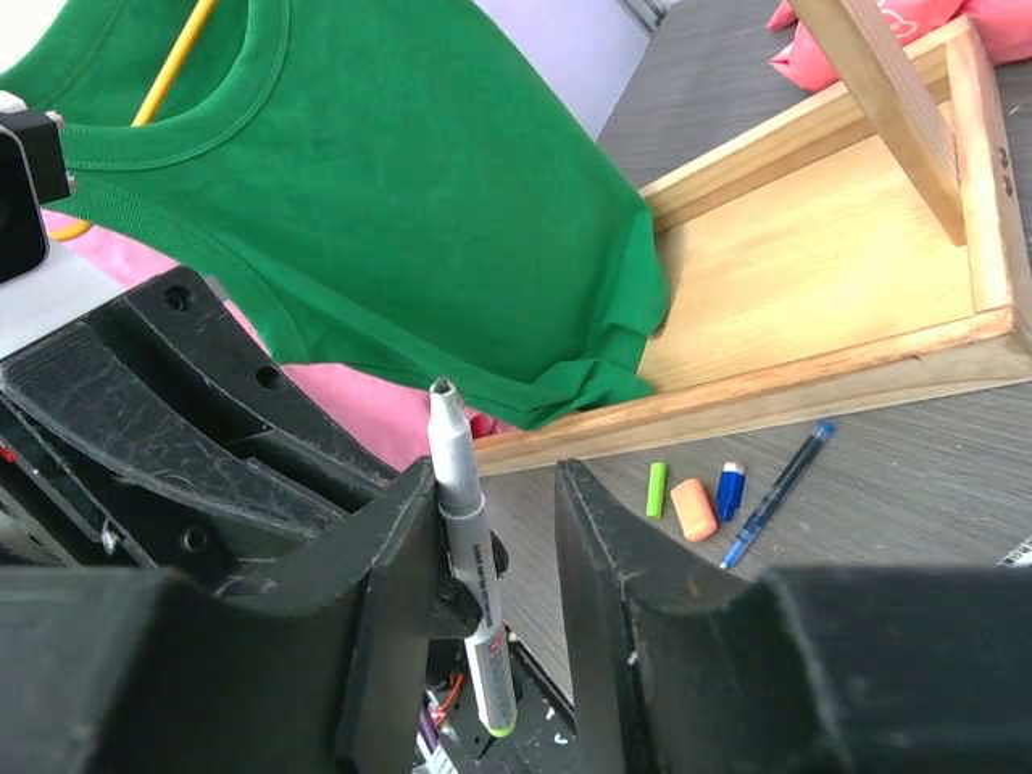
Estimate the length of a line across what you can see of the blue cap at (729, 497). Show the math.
Physical size ~ 4.1 cm
Endpoints: (725, 523), (735, 463)
Apparent size = sqrt((735 - 725)**2 + (523 - 463)**2) = 61 px
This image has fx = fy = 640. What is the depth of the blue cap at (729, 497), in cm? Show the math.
Distance = focal length * physical size / apparent size = 640 * 4.1 / 61 = 43.0 cm
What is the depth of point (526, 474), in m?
0.61
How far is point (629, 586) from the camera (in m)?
0.07
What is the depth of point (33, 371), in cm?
14.3
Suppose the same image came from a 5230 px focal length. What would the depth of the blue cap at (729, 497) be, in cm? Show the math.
Distance = focal length * physical size / apparent size = 5230 * 4.1 / 61 = 351.5 cm
